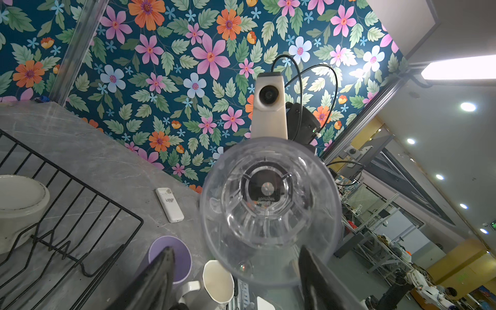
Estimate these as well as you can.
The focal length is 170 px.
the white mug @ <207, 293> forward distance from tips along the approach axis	5.1 in.
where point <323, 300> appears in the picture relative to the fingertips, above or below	Below.
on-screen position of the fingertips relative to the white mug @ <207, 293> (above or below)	Above.
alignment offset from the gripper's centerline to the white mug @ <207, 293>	Left: 2.2 in, down: 11.2 in.
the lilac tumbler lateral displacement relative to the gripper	Left: 5.7 in.
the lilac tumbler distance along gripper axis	7.1 in.
